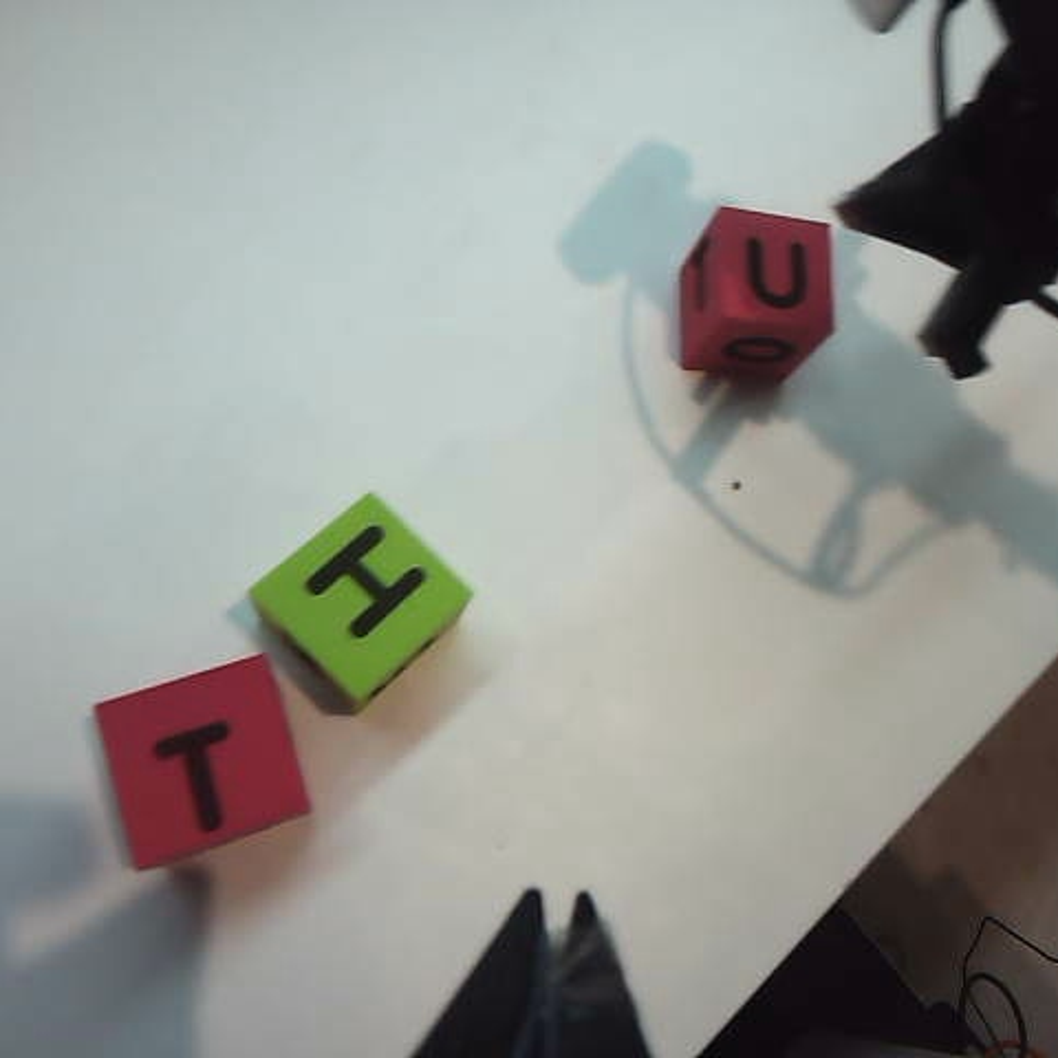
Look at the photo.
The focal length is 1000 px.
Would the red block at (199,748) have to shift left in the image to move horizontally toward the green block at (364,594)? no
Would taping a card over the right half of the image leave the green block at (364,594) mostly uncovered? yes
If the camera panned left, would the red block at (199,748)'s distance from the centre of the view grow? no
